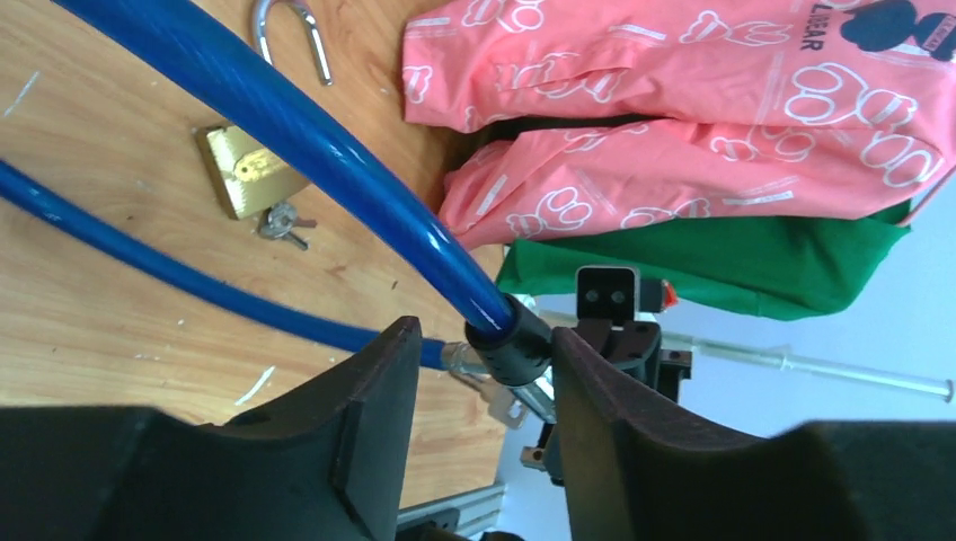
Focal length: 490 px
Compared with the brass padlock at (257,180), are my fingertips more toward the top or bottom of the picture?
bottom
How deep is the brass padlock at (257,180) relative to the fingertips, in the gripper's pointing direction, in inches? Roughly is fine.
about 5 inches
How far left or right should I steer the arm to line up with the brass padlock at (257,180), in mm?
left by 132 millimetres
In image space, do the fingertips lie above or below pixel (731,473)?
above
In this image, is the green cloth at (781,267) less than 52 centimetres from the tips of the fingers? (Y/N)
Y
